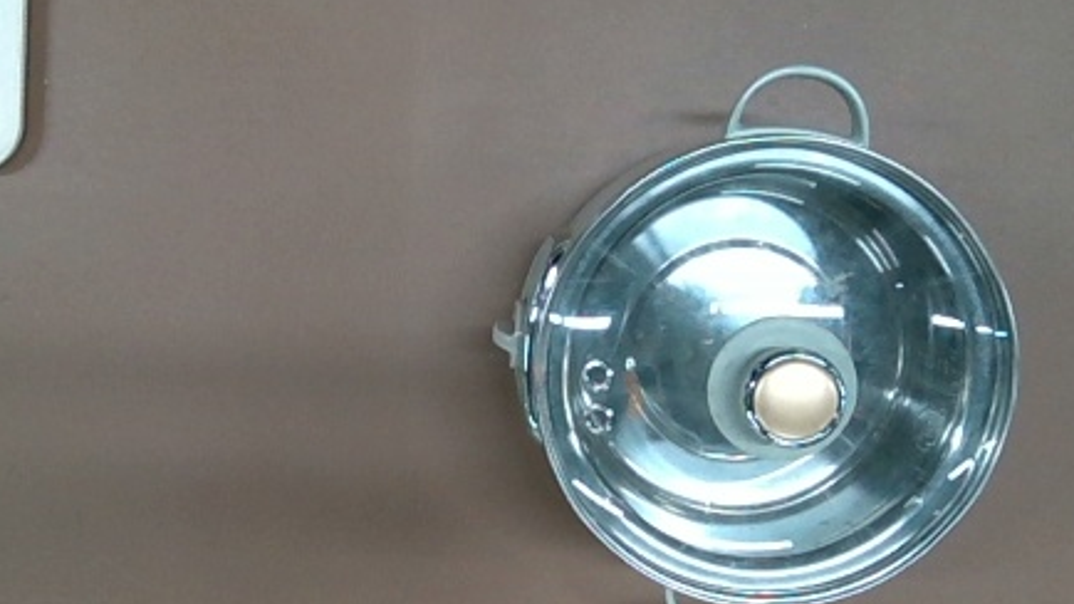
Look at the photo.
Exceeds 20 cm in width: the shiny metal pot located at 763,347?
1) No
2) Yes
2) Yes
